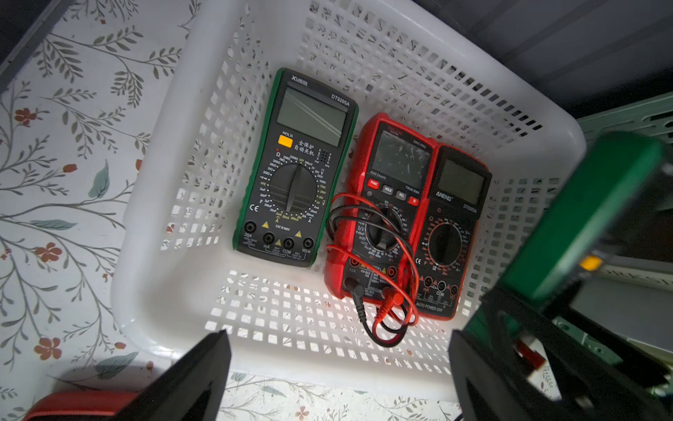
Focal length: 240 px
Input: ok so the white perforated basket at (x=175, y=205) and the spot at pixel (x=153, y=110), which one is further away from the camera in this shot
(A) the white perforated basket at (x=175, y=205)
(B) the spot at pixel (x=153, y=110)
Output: B
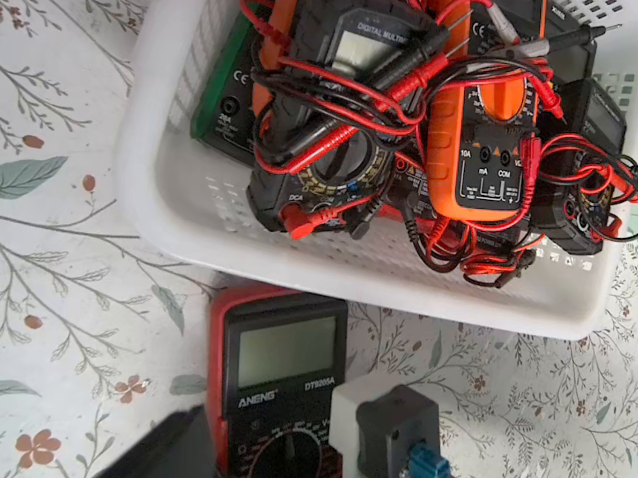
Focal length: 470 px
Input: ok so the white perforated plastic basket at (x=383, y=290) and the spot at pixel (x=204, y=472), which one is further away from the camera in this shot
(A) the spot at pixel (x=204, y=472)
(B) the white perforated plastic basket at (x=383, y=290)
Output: B
